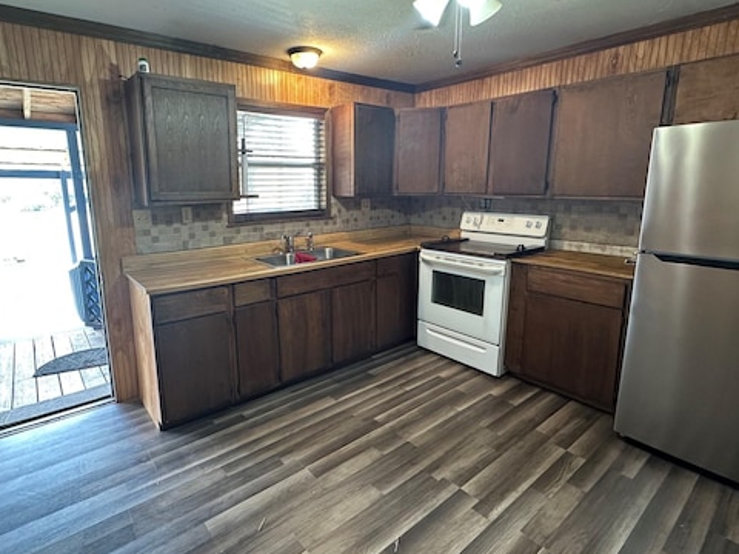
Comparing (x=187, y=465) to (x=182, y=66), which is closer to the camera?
(x=187, y=465)

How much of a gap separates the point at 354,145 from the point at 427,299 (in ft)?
4.84

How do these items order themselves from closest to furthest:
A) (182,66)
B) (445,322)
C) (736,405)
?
(736,405), (182,66), (445,322)

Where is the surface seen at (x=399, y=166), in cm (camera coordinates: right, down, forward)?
(26, -105, 380)

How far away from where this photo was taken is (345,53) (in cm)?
298

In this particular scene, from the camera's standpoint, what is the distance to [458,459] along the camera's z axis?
230 centimetres

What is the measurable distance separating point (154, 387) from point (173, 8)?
221 centimetres

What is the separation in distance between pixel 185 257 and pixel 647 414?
3005 millimetres

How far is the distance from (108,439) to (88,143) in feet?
5.97

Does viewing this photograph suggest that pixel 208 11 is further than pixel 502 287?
No

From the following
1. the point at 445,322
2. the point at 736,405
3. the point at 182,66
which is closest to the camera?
the point at 736,405

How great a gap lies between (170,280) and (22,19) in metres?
1.65

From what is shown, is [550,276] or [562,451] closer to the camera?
[562,451]

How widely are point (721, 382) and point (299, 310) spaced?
2.31m

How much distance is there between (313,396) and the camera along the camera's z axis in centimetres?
286

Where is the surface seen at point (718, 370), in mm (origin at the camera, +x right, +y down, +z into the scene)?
(1640, 434, 2140)

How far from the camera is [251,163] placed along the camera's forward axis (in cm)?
319

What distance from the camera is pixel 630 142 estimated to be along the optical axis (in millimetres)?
2666

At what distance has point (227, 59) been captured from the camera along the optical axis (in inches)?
109

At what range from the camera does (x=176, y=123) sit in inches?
93.6

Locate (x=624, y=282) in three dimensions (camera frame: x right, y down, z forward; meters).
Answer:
(1.47, 0.02, 2.55)

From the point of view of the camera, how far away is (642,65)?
281 centimetres

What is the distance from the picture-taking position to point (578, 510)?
6.57ft
